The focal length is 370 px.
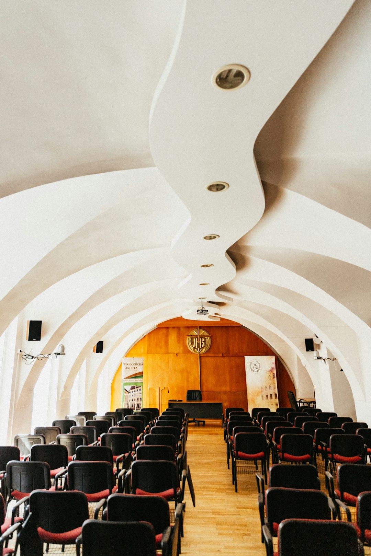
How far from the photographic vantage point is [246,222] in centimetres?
561

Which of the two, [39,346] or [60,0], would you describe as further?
[39,346]

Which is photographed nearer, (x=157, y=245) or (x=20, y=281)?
(x=20, y=281)

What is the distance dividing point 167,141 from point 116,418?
10945 mm

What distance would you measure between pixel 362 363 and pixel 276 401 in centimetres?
868

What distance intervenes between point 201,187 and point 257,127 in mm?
1301

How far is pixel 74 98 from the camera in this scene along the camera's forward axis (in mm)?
3381

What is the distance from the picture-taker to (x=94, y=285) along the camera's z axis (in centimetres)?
956

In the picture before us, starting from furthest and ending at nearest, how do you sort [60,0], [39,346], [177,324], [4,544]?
[177,324] → [39,346] → [4,544] → [60,0]

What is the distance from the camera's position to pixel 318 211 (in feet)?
17.0

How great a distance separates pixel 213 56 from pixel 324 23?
72 centimetres

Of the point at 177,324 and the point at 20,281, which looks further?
the point at 177,324

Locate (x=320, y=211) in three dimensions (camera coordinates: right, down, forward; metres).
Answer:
(1.87, -0.92, 5.16)

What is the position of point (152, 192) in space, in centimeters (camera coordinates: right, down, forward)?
(-48, -124, 538)

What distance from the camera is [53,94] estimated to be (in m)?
3.31

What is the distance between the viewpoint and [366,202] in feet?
15.9

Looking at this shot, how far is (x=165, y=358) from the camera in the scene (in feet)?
66.5

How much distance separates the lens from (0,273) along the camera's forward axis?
19.7ft

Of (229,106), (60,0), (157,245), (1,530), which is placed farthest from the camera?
(157,245)

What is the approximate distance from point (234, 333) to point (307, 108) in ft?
57.7

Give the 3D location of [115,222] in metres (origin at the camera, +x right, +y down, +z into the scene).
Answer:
(-1.13, -0.89, 6.00)

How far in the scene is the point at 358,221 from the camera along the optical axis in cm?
496

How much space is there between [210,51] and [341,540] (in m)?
3.62
